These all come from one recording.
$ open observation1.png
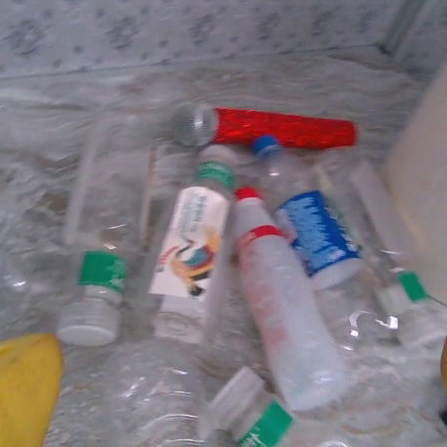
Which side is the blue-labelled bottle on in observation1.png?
right
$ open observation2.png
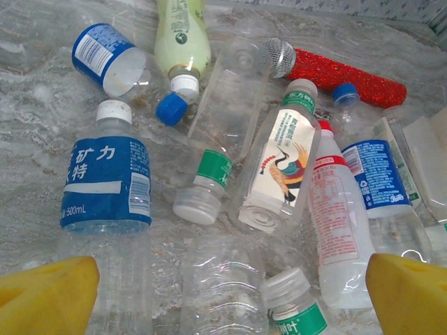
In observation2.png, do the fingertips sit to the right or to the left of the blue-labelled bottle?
right
